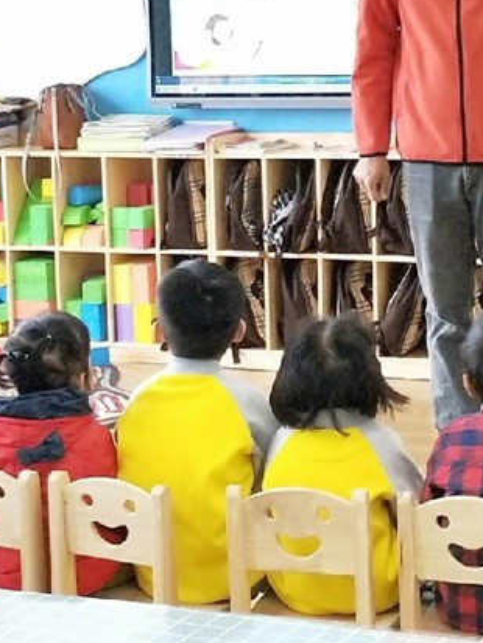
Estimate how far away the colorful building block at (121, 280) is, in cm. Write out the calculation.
Edge pixels: (121, 262), (122, 303)
Real size ≈ 13.4 cm
Size in pixels = √((122 - 121)² + (303 - 262)²) = 41 px
Focal length ≈ 1630 px
Depth = focal length · real size / size in pixels = 1630 · 13.4 / 41 = 532.7 cm
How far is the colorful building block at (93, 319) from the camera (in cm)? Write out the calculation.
Edge pixels: (93, 302), (94, 341)
Real size ≈ 13.0 cm
Size in pixels = √((94 - 93)² + (341 - 302)²) = 39 px
Depth = focal length · real size / size in pixels = 1630 · 13.0 / 39 = 543.3 cm
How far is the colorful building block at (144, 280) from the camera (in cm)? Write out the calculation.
Edge pixels: (144, 262), (144, 303)
Real size ≈ 13.5 cm
Size in pixels = 303 - 262 = 41 px
Depth = focal length · real size / size in pixels = 1630 · 13.5 / 41 = 536.7 cm
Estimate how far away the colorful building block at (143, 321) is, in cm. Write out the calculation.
Edge pixels: (144, 303), (144, 344)
Real size ≈ 13.3 cm
Size in pixels = 344 - 303 = 41 px
Depth = focal length · real size / size in pixels = 1630 · 13.3 / 41 = 528.8 cm
